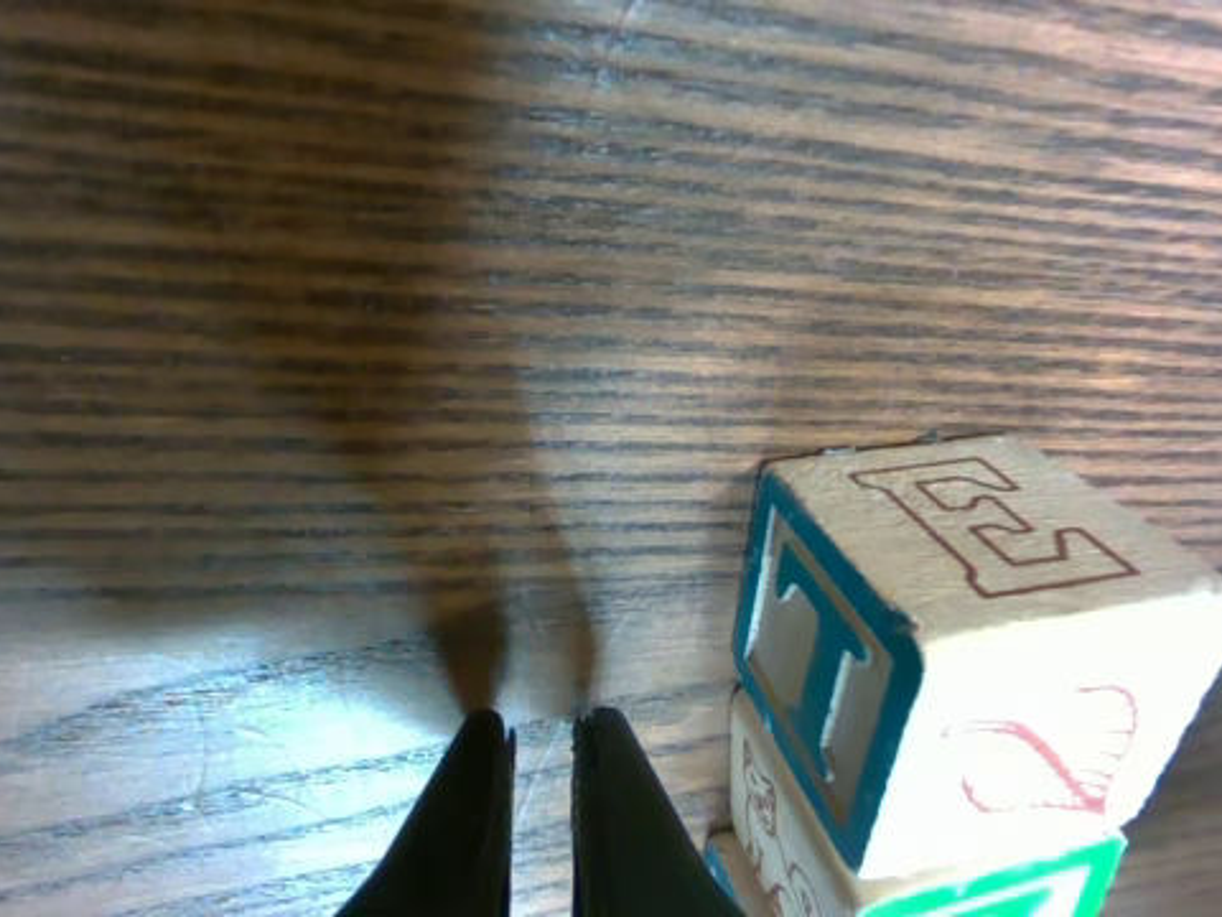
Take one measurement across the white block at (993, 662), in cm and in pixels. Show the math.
Physical size: about 4.0 cm
Opposite edges: (971, 442), (1013, 850)
Apparent size = sqrt((1013 - 971)^2 + (850 - 442)^2) = 410 px
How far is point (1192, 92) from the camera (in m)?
0.076
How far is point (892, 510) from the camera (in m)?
0.079
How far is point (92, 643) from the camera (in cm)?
8.3
